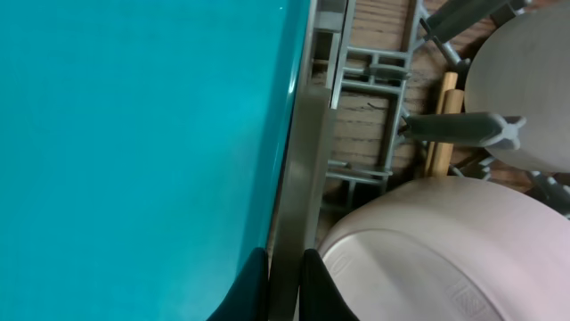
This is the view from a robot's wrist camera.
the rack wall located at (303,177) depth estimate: 3.2 in
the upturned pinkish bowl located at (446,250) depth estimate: 3.4 in
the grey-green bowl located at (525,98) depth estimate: 4.2 in
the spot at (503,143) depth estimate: 3.4 in
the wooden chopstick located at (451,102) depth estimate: 5.8 in
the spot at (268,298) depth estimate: 3.3 in
